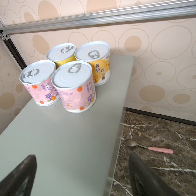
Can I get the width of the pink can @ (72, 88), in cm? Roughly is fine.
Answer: Around 7 cm.
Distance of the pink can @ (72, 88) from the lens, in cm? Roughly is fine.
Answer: Around 17 cm.
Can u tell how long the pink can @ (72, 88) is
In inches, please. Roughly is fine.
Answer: Around 4 in.
